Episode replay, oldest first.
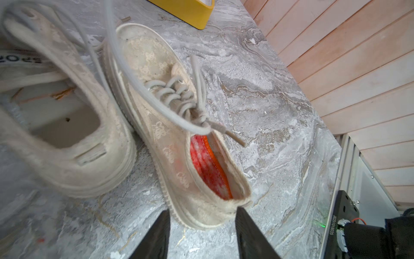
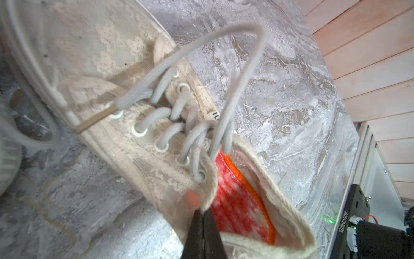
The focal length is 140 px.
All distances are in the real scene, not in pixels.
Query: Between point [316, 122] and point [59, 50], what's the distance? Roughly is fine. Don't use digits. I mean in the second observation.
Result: three hundred sixty-seven millimetres
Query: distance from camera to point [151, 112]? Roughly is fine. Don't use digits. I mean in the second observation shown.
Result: ninety-eight millimetres
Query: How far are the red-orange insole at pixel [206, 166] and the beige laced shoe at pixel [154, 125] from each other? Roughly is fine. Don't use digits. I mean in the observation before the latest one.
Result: sixty-three millimetres
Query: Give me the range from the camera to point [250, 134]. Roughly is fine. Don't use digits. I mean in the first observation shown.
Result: two hundred seventy millimetres
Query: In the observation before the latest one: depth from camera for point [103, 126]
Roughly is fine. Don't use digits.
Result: ninety-six millimetres
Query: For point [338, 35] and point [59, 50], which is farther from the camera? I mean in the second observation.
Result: point [338, 35]
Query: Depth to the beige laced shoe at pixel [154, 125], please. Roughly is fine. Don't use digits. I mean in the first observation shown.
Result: one hundred forty millimetres
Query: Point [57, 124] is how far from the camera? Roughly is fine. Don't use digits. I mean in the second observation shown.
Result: one hundred five millimetres
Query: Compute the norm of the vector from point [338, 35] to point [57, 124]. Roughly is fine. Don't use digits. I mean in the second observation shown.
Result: five hundred fifty-nine millimetres
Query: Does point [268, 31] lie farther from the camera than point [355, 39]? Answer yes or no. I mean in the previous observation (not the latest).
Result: yes
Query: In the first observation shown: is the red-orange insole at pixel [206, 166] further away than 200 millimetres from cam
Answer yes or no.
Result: no
